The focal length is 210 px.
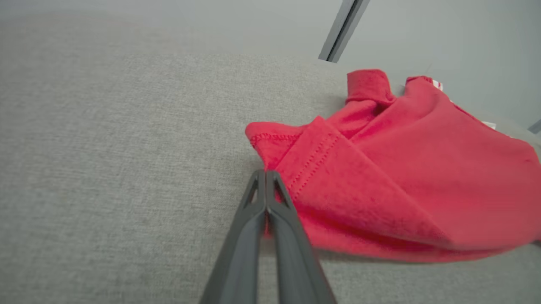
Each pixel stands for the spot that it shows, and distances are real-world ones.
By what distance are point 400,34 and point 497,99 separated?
544 millimetres

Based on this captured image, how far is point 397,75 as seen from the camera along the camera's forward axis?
2.369ft

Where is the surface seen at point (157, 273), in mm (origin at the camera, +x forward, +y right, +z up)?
(101, -57, -62)

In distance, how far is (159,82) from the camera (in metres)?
0.20

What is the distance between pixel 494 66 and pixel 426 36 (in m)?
0.31

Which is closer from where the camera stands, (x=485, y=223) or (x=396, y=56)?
(x=485, y=223)

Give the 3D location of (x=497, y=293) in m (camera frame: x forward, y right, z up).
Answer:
(0.140, 0.171, -0.106)

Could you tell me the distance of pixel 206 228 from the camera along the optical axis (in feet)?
0.39

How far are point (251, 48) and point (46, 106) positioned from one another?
24.5cm

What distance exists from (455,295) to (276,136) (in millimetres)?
163

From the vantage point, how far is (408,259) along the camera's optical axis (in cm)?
13.6

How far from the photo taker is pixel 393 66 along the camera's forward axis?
2.299ft

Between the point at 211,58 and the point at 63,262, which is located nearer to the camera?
the point at 63,262

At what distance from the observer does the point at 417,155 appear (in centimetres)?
17.2

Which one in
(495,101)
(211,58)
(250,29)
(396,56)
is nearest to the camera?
(211,58)

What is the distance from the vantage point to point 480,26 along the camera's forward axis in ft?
1.96

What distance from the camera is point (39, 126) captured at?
0.14m

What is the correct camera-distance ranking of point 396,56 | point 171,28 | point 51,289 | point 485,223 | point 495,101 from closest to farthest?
point 51,289, point 485,223, point 171,28, point 396,56, point 495,101

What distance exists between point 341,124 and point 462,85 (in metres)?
0.88

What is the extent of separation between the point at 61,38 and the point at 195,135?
0.21 m

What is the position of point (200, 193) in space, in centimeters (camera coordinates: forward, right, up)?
(13.2, -4.4, -2.6)

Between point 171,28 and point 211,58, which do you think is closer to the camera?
point 211,58

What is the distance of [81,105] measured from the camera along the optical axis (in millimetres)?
156
